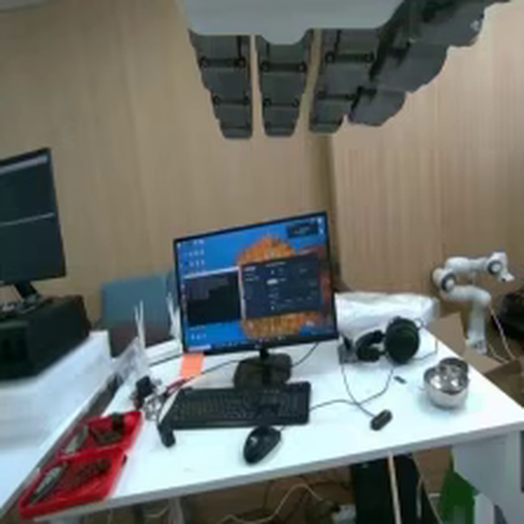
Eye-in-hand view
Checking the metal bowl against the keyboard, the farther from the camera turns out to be the keyboard.
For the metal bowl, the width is 4.1 inches.
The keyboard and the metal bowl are 22.8 inches apart.
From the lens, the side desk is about 31.2 inches away.
